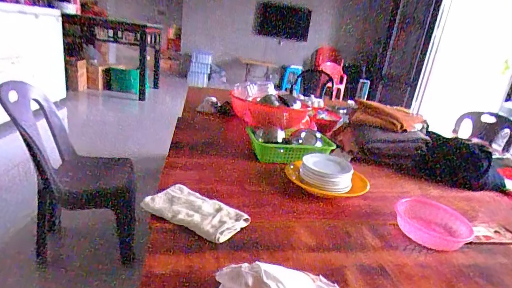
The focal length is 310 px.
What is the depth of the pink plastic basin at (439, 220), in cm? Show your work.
Opposite edges: (394, 206), (470, 241)
True span ≈ 20.3 cm
Span in the image = √((470 − 394)² + (241 − 206)²) = 84 px
Distance = focal length × true span ÷ span in the image = 310 × 20.3 ÷ 84 = 74.9 cm
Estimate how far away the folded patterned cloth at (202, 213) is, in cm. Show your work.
Opposite edges: (150, 195), (235, 234)
True span ≈ 21.9 cm
Span in the image = √((235 − 150)² + (234 − 195)²) = 94 px
Distance = focal length × true span ÷ span in the image = 310 × 21.9 ÷ 94 = 72.2 cm
